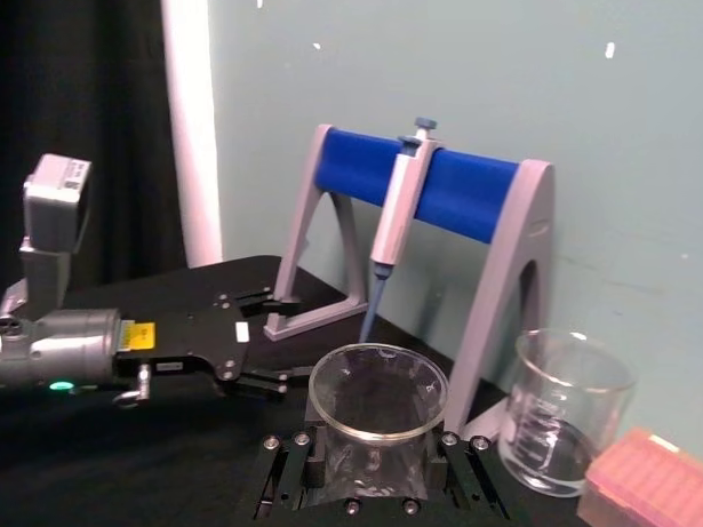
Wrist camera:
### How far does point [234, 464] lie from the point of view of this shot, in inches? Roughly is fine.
16 inches

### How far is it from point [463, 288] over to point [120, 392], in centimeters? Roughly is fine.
40 centimeters

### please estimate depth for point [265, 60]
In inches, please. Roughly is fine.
31 inches

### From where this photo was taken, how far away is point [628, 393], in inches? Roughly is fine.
14 inches

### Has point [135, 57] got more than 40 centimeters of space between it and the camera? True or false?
true

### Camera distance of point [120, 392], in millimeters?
470 millimeters

